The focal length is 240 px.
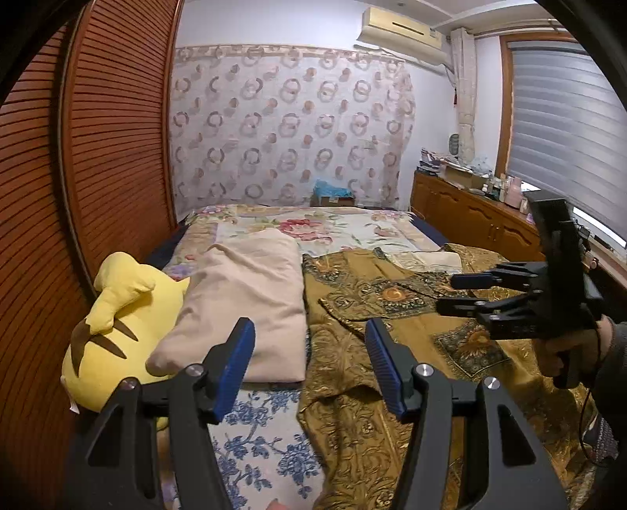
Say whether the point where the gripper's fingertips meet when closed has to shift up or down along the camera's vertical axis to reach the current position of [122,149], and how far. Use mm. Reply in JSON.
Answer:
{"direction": "up", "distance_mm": 420}

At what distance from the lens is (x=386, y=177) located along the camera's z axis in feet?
6.98

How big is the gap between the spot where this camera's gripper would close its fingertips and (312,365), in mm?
101

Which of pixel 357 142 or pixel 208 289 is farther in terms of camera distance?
pixel 357 142

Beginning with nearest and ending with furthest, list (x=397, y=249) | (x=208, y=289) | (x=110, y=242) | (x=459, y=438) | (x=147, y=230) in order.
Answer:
(x=459, y=438) → (x=208, y=289) → (x=110, y=242) → (x=147, y=230) → (x=397, y=249)

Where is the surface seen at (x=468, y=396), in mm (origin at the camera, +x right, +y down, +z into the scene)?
(55, 47, 61)

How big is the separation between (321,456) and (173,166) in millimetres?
2236

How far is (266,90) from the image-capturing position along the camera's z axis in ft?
5.26

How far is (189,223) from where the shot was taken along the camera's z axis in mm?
1185

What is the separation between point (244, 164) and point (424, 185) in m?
1.67

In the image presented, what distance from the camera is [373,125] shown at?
73.98 inches

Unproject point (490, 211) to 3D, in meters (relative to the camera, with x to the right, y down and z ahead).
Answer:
(1.250, -0.345, 1.324)

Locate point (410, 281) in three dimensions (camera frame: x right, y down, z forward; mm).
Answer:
(158, 33, 362)

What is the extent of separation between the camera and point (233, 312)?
24.5 cm

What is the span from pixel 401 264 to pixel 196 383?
1.336ft

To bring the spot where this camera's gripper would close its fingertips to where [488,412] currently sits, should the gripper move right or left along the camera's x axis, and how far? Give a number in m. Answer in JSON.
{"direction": "right", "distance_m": 0.055}

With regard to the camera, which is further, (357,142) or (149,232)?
(357,142)

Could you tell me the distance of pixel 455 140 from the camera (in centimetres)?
191.8

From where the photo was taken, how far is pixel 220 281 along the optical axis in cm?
27.8

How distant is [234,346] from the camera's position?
91 millimetres

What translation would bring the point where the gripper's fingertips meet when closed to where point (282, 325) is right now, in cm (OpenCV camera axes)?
(-2.9, 3.1, 11.0)

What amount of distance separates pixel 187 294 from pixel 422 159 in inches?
97.99

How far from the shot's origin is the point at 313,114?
1788 millimetres

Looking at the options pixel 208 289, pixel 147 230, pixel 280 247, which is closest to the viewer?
pixel 208 289

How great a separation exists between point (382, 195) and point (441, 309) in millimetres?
2203

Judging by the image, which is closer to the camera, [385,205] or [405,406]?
[405,406]

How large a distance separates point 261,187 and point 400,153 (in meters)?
1.33
